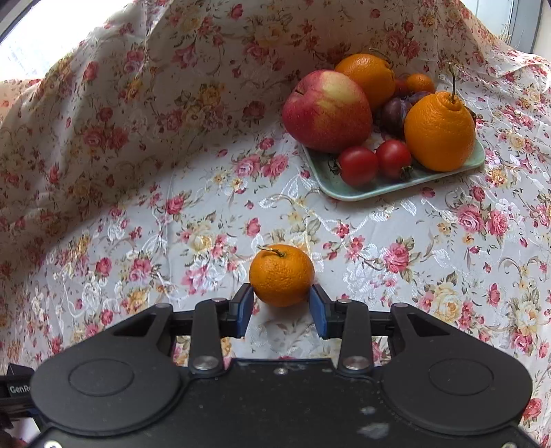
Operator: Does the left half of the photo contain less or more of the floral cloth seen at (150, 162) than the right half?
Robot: More.
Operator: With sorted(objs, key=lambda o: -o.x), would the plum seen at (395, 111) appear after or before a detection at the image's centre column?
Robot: Before.
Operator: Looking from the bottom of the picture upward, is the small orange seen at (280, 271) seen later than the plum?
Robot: No.
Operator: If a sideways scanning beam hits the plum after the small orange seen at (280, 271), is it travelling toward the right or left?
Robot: Right.
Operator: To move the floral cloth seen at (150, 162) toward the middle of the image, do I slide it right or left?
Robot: Right.
